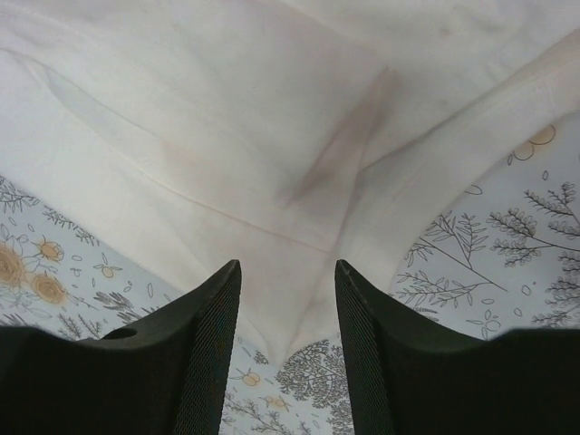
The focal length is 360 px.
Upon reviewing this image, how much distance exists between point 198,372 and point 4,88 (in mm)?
238

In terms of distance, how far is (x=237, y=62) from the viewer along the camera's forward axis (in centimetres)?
18.2

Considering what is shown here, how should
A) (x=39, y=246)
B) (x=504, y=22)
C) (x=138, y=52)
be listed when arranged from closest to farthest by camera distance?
1. (x=504, y=22)
2. (x=138, y=52)
3. (x=39, y=246)

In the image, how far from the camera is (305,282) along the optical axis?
0.743ft

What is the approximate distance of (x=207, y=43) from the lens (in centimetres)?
18.2

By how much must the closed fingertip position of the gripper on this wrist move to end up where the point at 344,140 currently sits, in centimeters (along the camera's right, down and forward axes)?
(3.0, -6.2, 3.8)

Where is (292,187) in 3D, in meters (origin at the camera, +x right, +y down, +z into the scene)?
(0.001, -0.019, 0.201)

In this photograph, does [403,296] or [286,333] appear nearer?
[403,296]

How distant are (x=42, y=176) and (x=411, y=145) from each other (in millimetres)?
237

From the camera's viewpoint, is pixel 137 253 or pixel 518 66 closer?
pixel 518 66

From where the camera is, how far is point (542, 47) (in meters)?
0.154

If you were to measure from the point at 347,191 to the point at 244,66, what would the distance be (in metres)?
0.085

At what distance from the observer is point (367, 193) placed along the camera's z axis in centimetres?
19.6

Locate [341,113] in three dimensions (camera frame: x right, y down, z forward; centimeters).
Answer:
(2.6, -5.5, 18.2)

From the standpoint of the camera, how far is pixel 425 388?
0.173ft

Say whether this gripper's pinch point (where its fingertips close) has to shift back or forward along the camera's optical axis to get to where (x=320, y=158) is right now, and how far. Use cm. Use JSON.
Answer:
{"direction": "forward", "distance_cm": 4.3}

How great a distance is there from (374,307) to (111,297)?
0.788ft

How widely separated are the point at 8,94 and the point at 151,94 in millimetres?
99

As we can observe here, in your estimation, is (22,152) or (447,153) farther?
(22,152)

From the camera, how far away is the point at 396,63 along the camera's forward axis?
6.61 inches

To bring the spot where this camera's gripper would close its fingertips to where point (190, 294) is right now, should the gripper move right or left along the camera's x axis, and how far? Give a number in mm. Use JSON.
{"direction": "left", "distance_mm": 28}

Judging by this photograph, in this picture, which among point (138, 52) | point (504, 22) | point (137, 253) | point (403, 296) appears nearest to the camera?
point (504, 22)

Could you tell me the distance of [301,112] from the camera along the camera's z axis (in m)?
0.182

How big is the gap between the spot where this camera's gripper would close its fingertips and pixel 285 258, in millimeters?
73

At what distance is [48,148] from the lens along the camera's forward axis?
0.748 ft

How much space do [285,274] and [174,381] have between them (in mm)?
163

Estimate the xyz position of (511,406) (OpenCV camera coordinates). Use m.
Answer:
(0.022, 0.018, 0.035)
